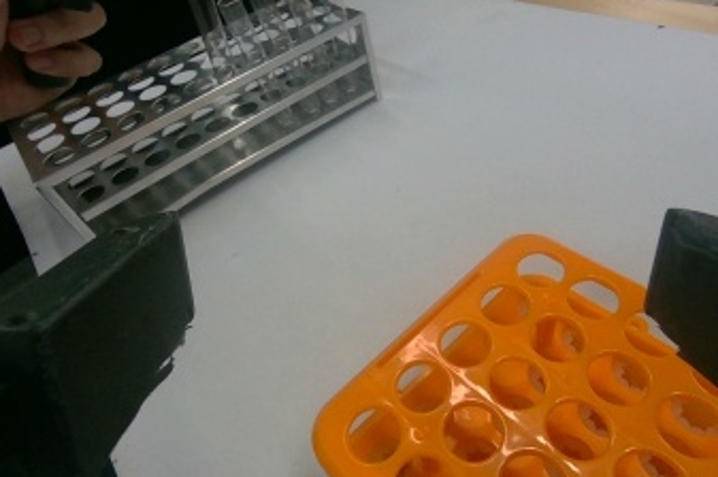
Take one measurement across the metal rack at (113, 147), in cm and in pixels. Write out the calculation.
True span: about 24.2 cm
Edge pixels: (39, 191), (366, 40)
Span in pixels = sqrt((366 - 39)^2 + (191 - 40)^2) = 360 px
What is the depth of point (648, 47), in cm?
37.4
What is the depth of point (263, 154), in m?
0.344
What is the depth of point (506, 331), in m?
0.168
